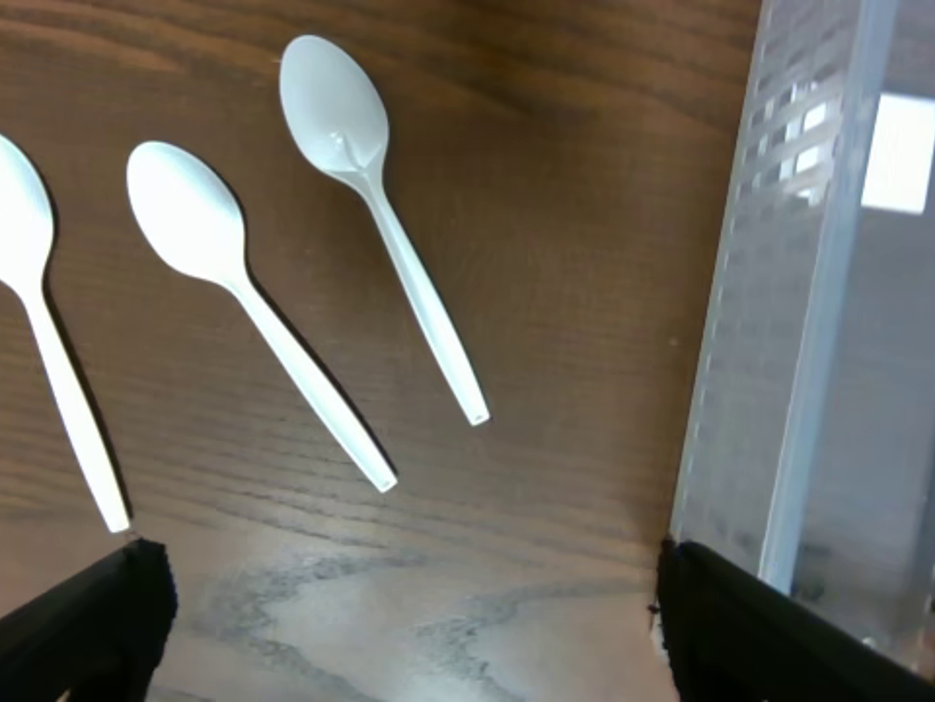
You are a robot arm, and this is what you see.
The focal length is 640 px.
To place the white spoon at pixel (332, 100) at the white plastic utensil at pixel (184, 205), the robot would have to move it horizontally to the left in the image.
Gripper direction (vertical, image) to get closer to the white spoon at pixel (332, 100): up.
